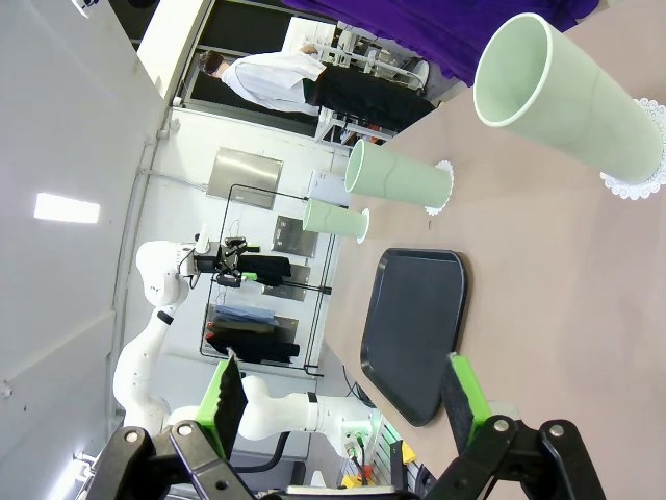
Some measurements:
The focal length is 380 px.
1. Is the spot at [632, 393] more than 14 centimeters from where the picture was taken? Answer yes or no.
yes
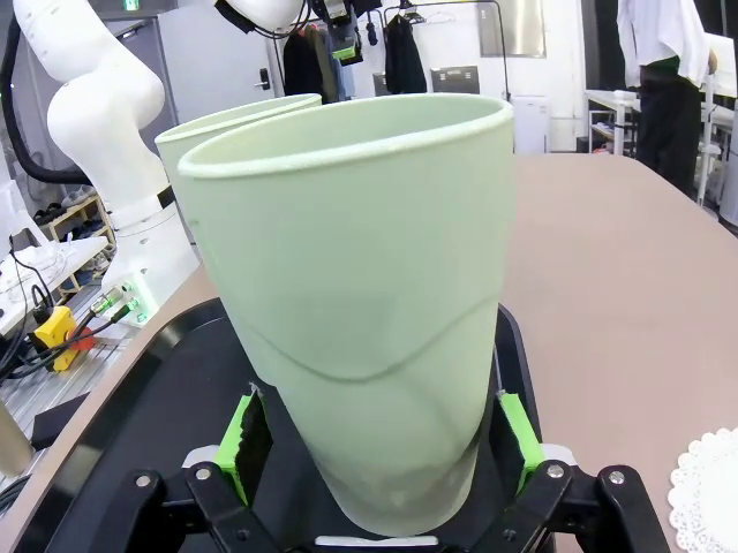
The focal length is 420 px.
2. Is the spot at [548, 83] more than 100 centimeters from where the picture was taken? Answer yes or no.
yes
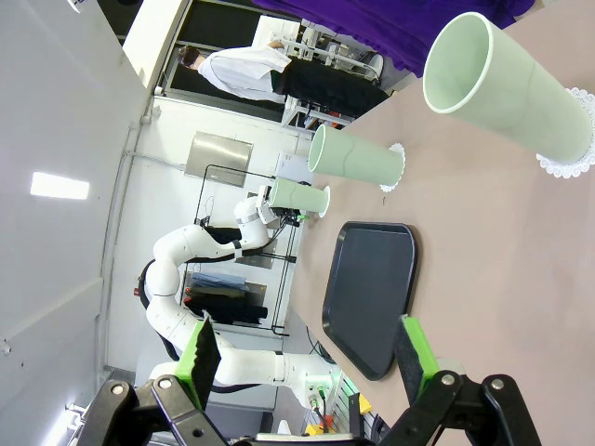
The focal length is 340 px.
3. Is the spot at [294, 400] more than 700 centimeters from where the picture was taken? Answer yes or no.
no
